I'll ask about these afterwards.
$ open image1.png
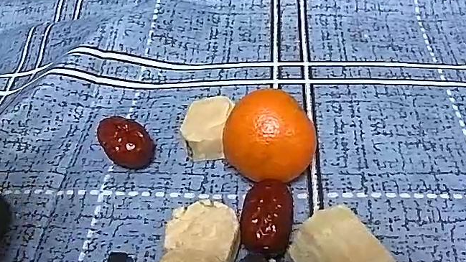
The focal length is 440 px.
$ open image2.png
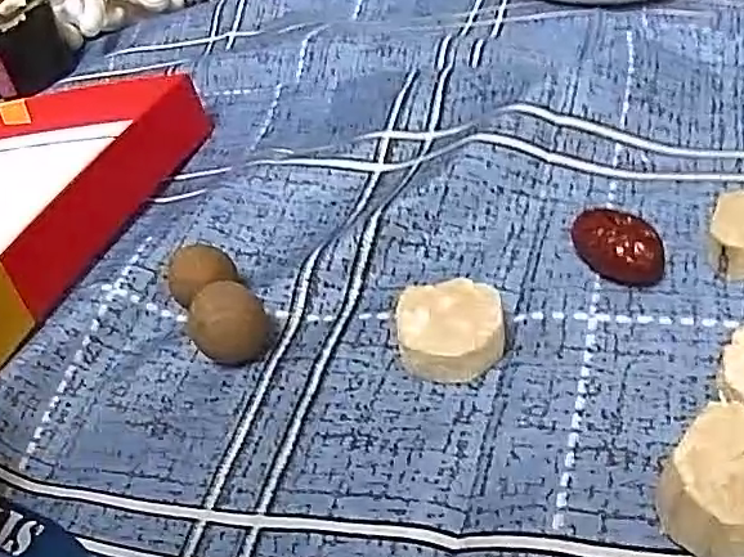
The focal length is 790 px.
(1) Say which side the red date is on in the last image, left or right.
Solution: Right.
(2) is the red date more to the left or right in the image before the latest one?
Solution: Left.
